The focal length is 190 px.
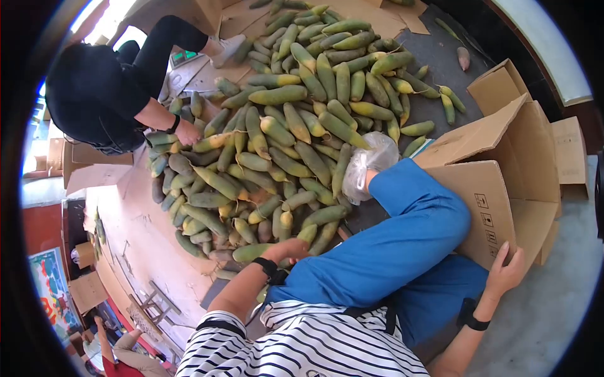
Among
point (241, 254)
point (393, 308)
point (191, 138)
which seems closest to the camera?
point (393, 308)

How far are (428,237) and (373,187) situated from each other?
0.248 m

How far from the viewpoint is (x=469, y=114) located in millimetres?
721

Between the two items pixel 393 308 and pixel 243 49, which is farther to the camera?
pixel 243 49

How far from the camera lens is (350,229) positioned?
76.9 centimetres

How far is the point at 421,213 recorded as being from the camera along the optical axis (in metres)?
0.330

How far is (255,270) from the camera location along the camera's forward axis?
1.224 ft

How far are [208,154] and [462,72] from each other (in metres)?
1.389

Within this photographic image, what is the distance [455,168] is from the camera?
31.7 cm

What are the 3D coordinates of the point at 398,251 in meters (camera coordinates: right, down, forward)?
(0.147, 0.099, 0.314)

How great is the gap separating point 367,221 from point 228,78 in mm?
913

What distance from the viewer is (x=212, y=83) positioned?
0.737m

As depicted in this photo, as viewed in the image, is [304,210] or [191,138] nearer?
[191,138]

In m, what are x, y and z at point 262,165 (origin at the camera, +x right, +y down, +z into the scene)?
(-0.189, -0.108, 0.658)

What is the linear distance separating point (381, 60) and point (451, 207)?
62.1 cm

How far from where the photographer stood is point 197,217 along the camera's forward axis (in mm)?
663

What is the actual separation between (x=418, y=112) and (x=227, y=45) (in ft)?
3.143

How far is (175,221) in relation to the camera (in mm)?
730

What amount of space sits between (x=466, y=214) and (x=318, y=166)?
503 mm

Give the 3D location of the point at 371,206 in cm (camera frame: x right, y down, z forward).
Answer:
(22.0, 4.2, 74.4)

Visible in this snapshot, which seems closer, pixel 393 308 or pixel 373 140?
pixel 393 308

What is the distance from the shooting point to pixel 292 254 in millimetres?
473

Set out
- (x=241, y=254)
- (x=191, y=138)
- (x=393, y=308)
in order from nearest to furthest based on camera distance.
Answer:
(x=393, y=308), (x=191, y=138), (x=241, y=254)
